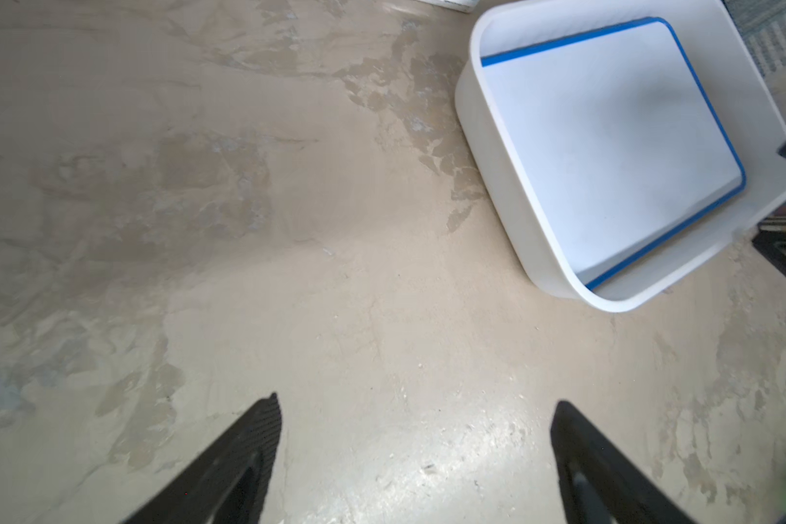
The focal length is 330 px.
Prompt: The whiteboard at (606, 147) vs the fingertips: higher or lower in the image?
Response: Higher

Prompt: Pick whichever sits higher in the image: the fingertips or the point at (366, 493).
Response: The fingertips

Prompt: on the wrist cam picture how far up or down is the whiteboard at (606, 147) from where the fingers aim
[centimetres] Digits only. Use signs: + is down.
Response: -1.1

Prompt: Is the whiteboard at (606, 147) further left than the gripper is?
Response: No

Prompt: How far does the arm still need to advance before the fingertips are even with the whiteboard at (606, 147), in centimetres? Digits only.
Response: 27.2

